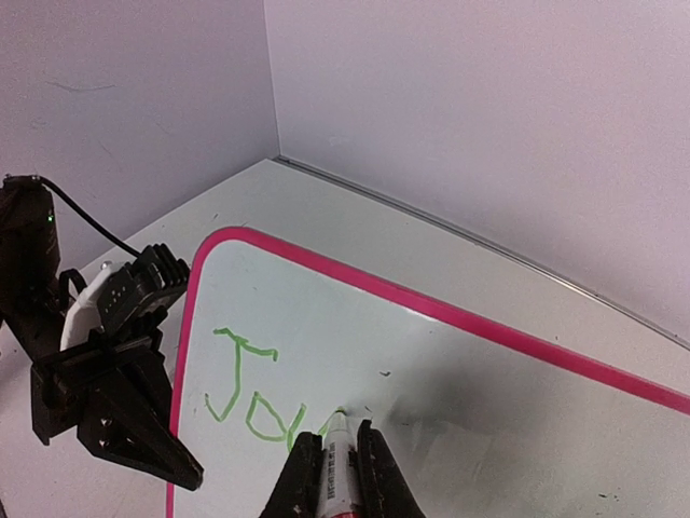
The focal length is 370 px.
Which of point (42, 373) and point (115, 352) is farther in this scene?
point (115, 352)

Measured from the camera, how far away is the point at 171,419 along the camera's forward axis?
0.178m

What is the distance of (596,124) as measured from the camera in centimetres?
36.1

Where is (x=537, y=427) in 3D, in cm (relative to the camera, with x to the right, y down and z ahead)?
(7.2, 5.9, 11.2)

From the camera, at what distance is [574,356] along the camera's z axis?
10.5 centimetres

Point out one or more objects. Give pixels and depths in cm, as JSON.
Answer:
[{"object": "board", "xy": [465, 379], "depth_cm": 12.1}, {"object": "green marker", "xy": [334, 469], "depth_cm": 7.6}]

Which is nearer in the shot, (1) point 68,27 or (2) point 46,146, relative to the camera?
(1) point 68,27

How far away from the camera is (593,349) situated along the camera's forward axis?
383 mm

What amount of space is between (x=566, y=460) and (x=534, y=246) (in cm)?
47.2

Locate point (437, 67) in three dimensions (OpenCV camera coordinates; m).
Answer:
(0.144, -0.278, 0.471)

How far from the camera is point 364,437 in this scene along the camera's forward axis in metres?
0.089

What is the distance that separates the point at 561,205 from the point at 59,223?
0.764 m

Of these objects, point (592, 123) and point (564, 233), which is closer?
point (592, 123)

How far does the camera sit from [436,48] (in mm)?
454

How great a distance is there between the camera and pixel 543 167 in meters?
0.444

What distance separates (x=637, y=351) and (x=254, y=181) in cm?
69.9

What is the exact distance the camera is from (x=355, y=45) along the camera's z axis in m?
0.539

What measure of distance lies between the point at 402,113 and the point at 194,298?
500 mm
